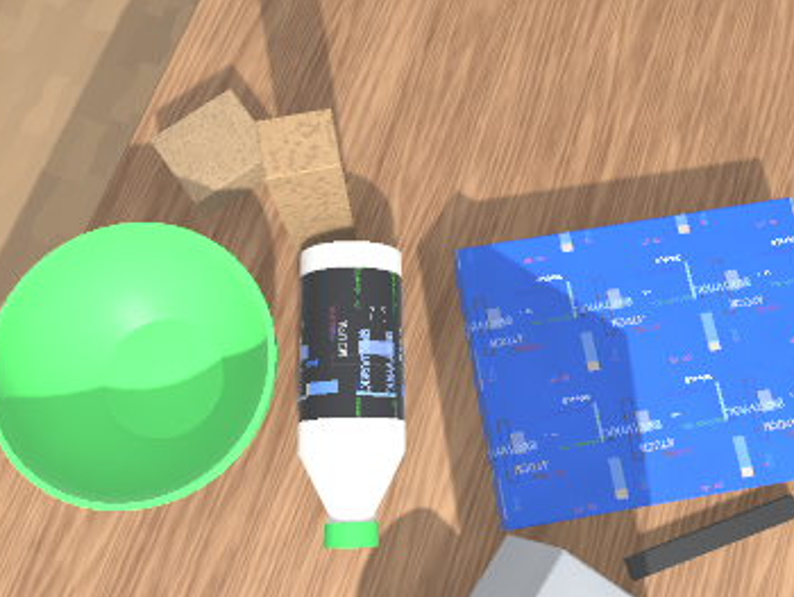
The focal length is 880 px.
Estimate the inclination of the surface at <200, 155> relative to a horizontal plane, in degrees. 0
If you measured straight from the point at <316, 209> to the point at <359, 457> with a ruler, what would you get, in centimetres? 13.5
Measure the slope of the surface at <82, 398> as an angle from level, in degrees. 42
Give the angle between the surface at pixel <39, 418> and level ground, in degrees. 61
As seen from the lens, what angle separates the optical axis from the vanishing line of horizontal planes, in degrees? 77
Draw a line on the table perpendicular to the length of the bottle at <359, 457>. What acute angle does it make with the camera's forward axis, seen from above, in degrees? 89
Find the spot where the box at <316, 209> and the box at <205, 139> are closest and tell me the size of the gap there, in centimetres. 3.0
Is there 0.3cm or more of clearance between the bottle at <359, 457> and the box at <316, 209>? yes
